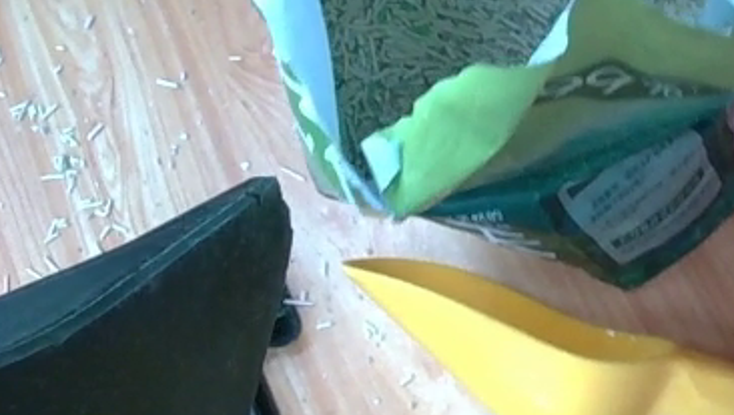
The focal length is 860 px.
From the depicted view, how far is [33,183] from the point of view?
43.4 cm

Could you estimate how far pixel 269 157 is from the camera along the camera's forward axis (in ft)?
1.281

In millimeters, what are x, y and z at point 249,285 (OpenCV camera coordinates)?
(-17, 12, 141)

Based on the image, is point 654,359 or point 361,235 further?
point 361,235

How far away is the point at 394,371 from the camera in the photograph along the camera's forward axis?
354 mm

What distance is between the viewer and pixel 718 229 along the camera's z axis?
31.2 cm

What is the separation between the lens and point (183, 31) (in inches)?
16.45

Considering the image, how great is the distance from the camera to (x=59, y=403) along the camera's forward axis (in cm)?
9.2

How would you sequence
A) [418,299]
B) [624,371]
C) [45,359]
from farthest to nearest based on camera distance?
[418,299] > [624,371] > [45,359]

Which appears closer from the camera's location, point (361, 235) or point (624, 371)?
point (624, 371)

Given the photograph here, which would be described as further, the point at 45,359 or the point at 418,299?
the point at 418,299

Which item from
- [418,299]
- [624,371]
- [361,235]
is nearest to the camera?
[624,371]

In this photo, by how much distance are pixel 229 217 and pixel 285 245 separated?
0.030m

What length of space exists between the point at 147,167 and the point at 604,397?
0.235 metres

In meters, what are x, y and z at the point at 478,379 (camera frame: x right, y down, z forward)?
(0.037, 0.056, 0.286)

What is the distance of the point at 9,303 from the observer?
0.105m

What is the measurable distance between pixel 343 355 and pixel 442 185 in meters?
0.242

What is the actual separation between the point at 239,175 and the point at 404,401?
12.2 cm

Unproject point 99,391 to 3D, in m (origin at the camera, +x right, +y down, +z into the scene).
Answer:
(-0.027, 0.019, 0.099)

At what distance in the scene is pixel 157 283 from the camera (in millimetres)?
111

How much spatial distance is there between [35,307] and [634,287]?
0.257m

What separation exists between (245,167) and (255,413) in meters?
0.103

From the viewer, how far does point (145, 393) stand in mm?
109
